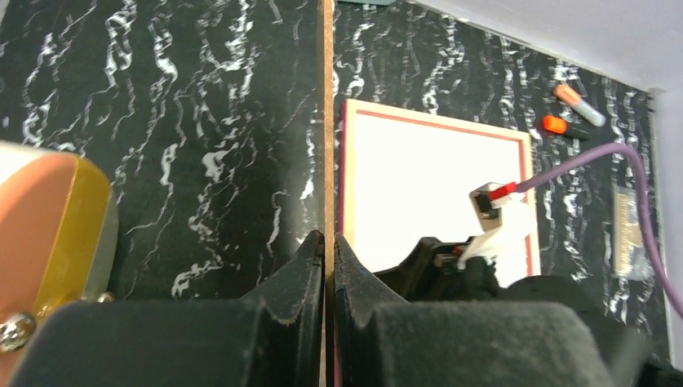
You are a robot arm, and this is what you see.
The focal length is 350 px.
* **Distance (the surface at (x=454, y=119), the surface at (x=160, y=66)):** 0.433 metres
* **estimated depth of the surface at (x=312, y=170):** 0.484 metres
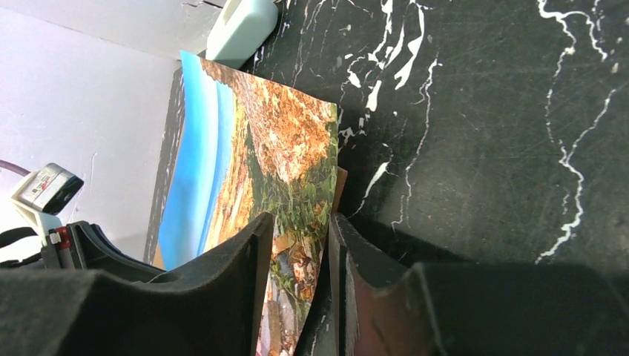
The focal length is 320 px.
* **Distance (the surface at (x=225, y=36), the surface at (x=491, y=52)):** 0.227 metres
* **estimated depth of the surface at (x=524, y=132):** 0.094 metres
